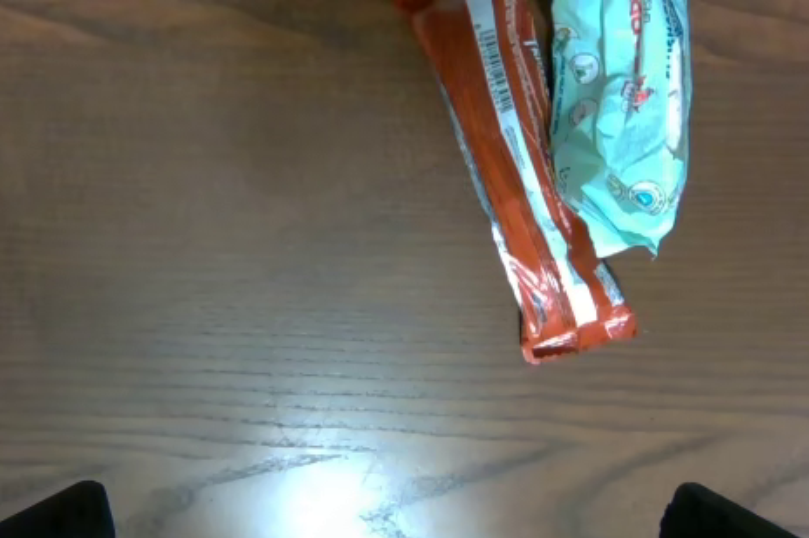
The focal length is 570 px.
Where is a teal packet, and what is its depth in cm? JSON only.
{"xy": [621, 37], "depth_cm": 20.3}
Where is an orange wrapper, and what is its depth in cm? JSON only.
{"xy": [475, 33], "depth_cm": 21.3}
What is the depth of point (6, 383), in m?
0.244
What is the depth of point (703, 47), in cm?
25.2
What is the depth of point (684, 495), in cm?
8.9
